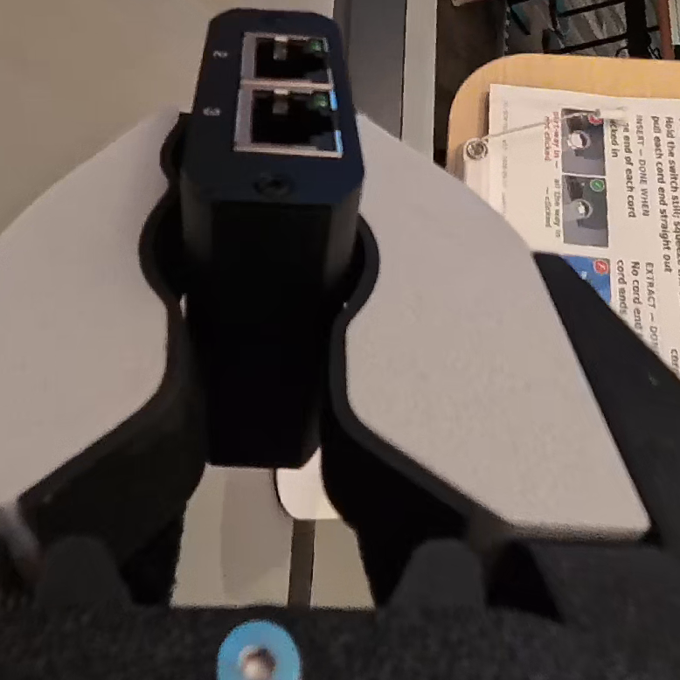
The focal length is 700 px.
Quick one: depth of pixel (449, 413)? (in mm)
77
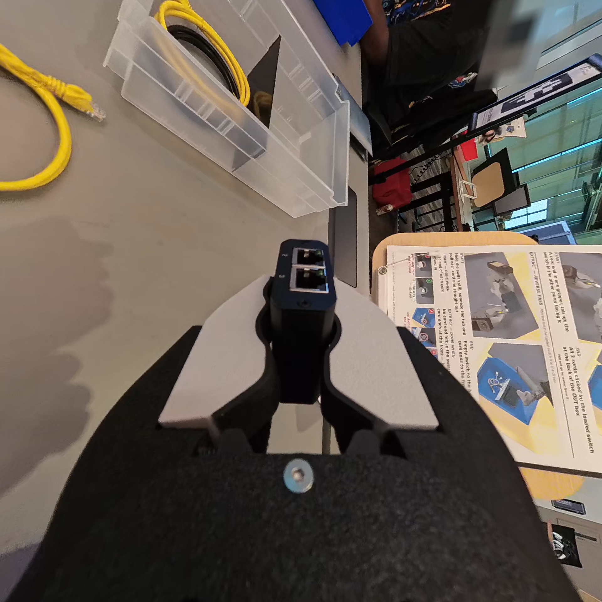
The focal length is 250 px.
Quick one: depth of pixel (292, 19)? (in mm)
338
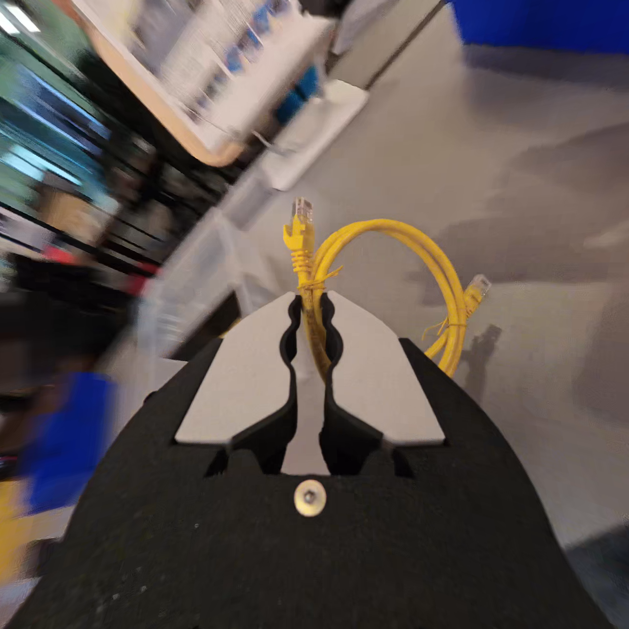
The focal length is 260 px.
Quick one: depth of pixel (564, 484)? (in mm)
170
